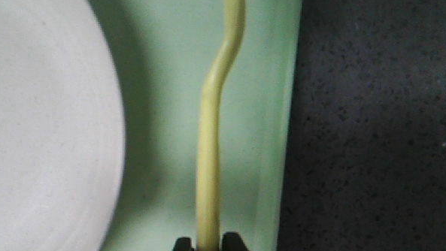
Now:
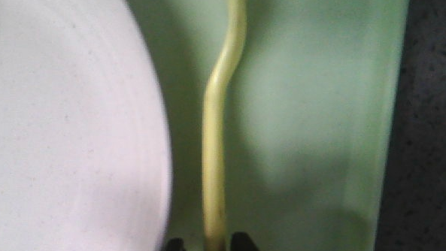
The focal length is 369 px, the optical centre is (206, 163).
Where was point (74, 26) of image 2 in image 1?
[44, 23]
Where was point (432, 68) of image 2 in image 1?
[322, 64]
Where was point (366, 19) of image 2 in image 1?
[274, 26]
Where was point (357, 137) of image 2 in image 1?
[269, 115]
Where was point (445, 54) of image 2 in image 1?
[331, 54]
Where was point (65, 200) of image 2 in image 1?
[33, 170]
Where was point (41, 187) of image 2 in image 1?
[11, 159]
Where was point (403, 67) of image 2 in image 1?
[302, 63]
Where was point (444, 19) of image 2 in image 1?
[329, 28]
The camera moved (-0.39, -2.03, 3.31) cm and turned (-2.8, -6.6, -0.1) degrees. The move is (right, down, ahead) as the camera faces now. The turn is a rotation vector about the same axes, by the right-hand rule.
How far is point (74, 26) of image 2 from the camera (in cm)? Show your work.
In image 1: (44, 23)
Lens distortion: small
Without the rotation = (44, 23) rotated by (2.8, 6.6, 0.1) degrees = (90, 8)
Shift in y = 8 − 26 = -18 px
Pixels from centre = 8 − 163 = -155 px
Depth = (focal length × move down − pixels from centre × move ahead) ÷ shift = (369 × (-2.03) − (-155) × 3.31) ÷ (-18) = (-749.07 − (-513.05)) ÷ (-18) = -236.02 ÷ (-18) = 13.1 cm
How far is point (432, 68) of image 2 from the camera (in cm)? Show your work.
In image 1: (322, 64)
Lens distortion: small
Without the rotation = (322, 64) rotated by (2.8, 6.6, 0.1) degrees = (373, 40)
Shift in x = 373 − 432 = -59 px
Pixels from centre = 373 − 206 = 167 px
Depth = (focal length × move right − pixels from centre × move ahead) ÷ shift = (369 × (-0.39) − 167 × 3.31) ÷ (-59) = (-143.91 − 552.77) ÷ (-59) = -696.68 ÷ (-59) = 11.8 cm
